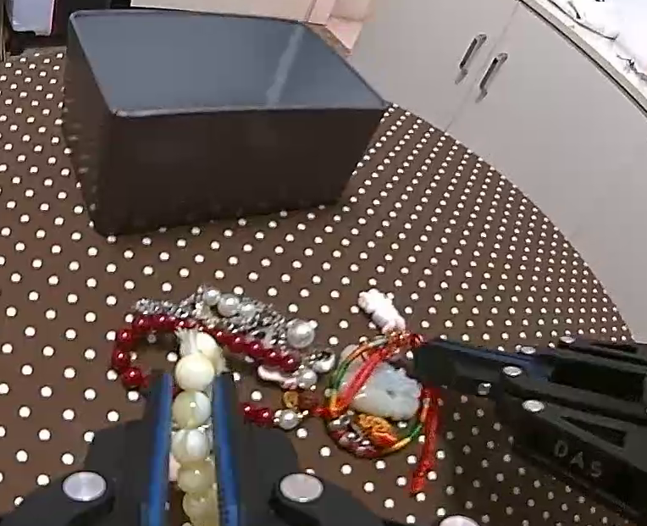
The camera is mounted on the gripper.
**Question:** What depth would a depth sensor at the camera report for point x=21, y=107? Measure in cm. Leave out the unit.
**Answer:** 25.7

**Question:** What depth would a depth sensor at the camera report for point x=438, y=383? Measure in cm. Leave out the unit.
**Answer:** 22.8

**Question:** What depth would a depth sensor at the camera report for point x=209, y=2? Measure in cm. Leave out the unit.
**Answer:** 201.8

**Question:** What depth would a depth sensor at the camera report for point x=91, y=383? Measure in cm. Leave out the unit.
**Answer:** 17.8

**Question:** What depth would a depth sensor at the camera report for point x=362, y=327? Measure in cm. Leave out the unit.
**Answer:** 25.2

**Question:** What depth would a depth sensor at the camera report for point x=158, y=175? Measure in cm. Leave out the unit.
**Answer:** 21.1

